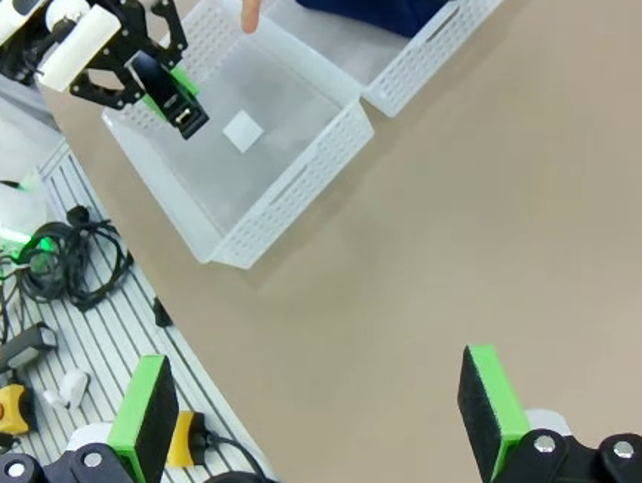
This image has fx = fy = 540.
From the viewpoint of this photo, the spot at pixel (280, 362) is 505 mm away.
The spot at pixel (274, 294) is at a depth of 529 mm.
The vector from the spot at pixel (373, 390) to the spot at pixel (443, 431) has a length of 72 mm.
